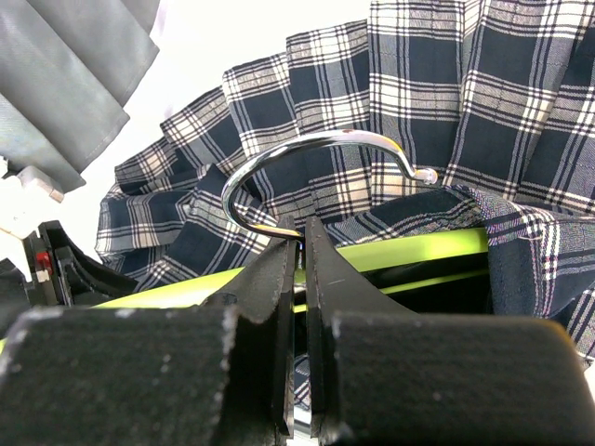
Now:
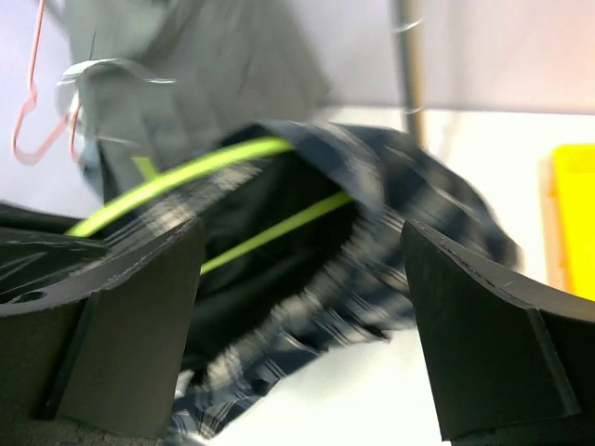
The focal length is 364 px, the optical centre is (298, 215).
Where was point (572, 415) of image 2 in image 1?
on the gripper
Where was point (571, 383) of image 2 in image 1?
on the gripper
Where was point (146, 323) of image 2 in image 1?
on the gripper
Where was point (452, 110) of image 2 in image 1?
out of view
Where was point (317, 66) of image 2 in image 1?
out of view
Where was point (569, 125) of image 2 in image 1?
out of view
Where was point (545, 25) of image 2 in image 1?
out of view
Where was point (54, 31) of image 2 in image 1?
out of view
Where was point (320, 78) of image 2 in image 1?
out of view
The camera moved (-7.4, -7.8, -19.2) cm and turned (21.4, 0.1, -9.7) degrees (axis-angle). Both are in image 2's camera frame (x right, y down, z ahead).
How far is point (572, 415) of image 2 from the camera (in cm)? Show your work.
Match in image 1: it moves with the camera, so can't triangulate
Estimated depth ≈ 6.7 cm
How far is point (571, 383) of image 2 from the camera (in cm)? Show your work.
Match in image 1: it moves with the camera, so can't triangulate
Estimated depth ≈ 6.7 cm
